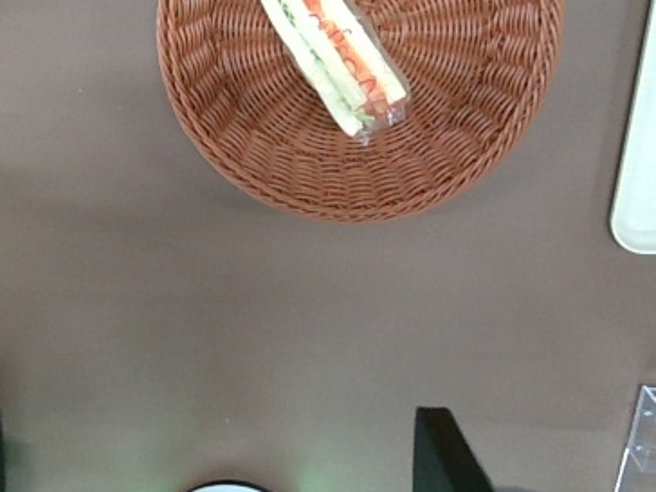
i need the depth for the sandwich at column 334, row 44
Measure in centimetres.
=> 46.6cm
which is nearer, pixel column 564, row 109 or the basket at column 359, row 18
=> the basket at column 359, row 18
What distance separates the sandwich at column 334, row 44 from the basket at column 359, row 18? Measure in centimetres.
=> 2.5cm
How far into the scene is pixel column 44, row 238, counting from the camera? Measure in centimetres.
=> 62.4cm
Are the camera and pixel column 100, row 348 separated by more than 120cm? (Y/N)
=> N
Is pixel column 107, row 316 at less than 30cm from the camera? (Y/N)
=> N
